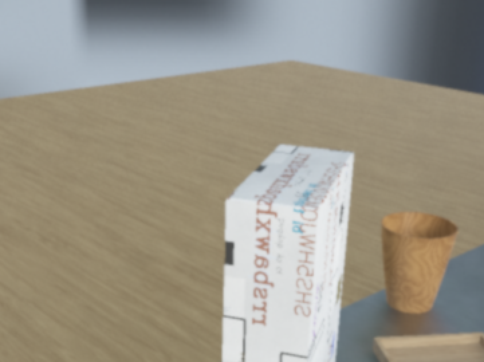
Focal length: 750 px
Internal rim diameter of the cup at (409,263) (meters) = 0.064 metres
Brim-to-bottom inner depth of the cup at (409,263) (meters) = 0.069 metres
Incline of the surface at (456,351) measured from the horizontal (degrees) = 0°
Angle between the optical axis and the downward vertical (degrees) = 72°
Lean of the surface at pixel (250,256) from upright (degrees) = 0°
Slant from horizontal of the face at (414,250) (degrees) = 82°
